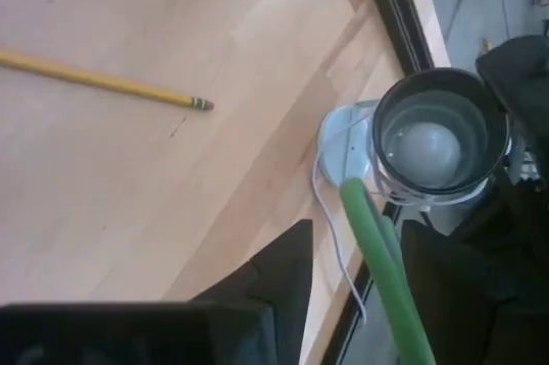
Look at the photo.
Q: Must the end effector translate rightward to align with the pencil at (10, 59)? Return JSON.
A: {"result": false}
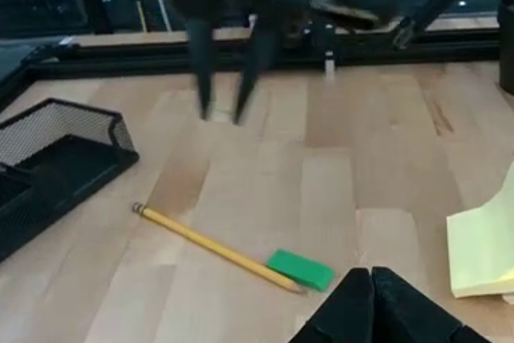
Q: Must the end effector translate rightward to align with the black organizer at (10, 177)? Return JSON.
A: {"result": false}
